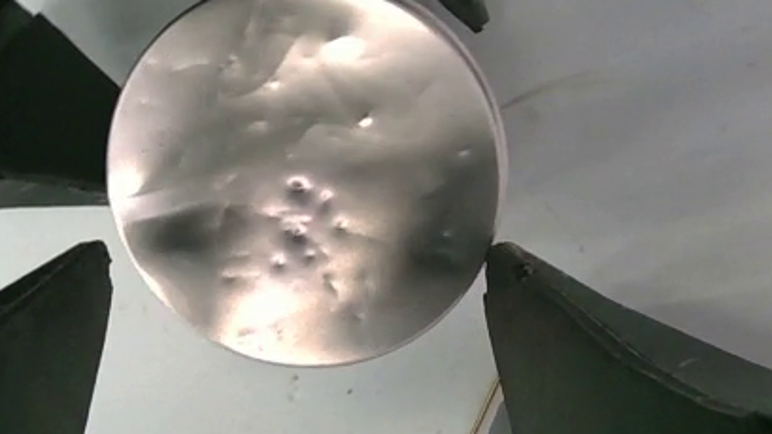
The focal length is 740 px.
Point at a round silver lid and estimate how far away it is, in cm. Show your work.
Position in the image: (306, 150)
Endpoints: (108, 172), (503, 172)
Span in pixels = 503 - 108 = 395 px
Real span ≈ 8.0 cm
Depth = focal length * real span / span in pixels = 740 * 8.0 / 395 = 15.0 cm
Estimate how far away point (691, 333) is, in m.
0.202
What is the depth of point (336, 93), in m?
0.143
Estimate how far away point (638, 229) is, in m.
0.200
